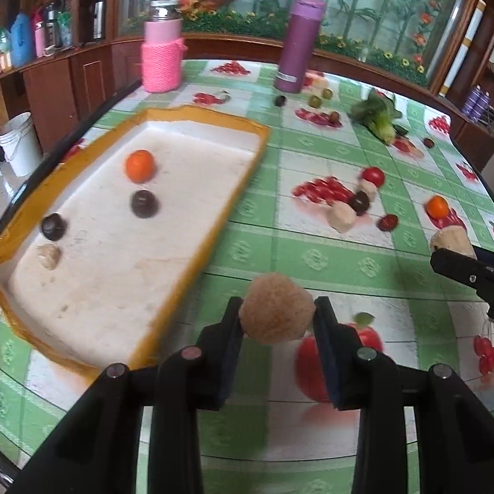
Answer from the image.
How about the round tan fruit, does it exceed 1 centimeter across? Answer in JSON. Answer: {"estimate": true}
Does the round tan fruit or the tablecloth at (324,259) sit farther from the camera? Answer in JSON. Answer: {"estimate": "tablecloth"}
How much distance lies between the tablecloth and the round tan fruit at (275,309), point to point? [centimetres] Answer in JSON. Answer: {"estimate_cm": 14.5}
